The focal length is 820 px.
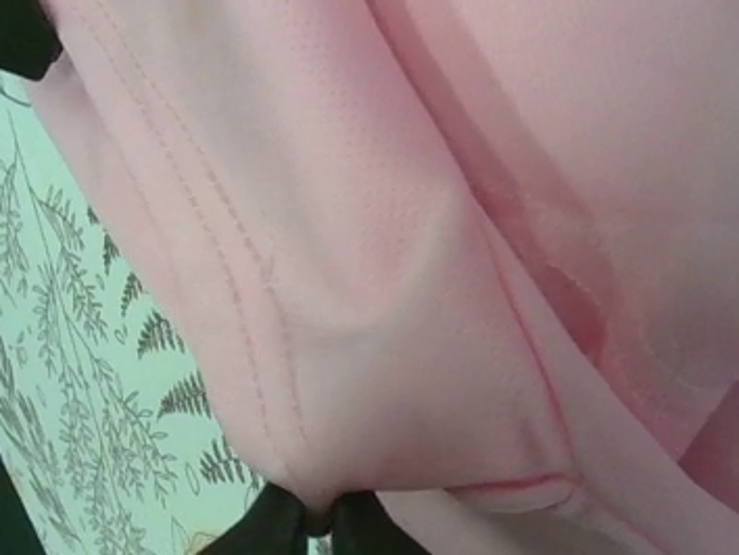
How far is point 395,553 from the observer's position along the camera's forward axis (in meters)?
0.09

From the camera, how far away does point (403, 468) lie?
121mm

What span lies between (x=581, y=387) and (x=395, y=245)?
0.03 m

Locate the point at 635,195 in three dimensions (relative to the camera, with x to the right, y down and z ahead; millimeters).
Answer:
(37, -11, 119)

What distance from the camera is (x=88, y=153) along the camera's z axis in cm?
19.2

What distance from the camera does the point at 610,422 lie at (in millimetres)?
111

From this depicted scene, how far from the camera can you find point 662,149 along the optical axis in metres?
0.12

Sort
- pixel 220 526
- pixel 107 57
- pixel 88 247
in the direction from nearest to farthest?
pixel 220 526 → pixel 107 57 → pixel 88 247

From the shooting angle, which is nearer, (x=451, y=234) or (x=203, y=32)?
(x=451, y=234)

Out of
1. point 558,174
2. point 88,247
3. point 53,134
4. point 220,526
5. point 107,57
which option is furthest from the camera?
point 88,247

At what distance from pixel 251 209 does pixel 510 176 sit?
4.3 centimetres

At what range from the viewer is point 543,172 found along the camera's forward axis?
12.7 cm

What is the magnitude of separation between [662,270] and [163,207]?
0.288 ft

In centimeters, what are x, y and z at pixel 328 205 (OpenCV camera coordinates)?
(-0.6, -1.1, 12.7)

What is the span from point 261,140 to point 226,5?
0.074ft

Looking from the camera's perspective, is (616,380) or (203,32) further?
(203,32)

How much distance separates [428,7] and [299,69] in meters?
0.03

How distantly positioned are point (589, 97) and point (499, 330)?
0.04 m

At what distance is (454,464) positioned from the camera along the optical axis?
0.389 ft

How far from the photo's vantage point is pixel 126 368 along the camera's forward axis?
232 millimetres

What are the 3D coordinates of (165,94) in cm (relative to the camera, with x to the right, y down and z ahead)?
(-3.8, -3.4, 15.5)

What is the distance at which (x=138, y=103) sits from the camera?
158 mm

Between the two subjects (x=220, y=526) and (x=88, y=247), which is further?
(x=88, y=247)
